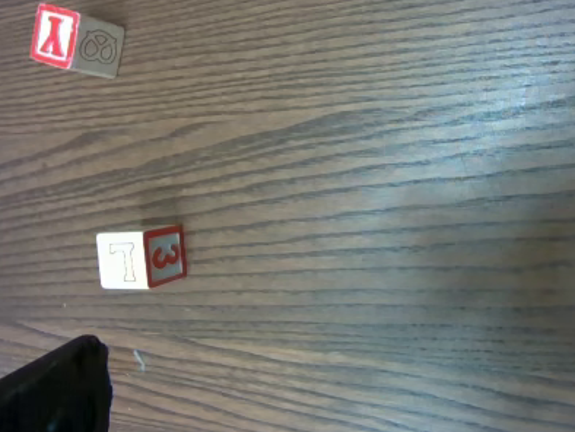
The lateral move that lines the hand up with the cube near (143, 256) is 10.7 centimetres left.
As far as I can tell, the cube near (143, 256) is 23.4 centimetres from the camera.
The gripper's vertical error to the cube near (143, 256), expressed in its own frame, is 5.6 centimetres down.
